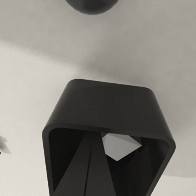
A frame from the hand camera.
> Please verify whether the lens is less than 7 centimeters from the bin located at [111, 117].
No
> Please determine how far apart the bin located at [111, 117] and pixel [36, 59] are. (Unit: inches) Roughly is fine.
Approximately 4 inches
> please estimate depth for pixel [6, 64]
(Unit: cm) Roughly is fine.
Approximately 15 centimeters
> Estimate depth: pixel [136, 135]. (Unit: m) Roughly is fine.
Approximately 0.10 meters
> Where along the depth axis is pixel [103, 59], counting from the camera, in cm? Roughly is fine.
Approximately 14 centimeters
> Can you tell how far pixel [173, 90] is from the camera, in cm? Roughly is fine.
Approximately 16 centimeters
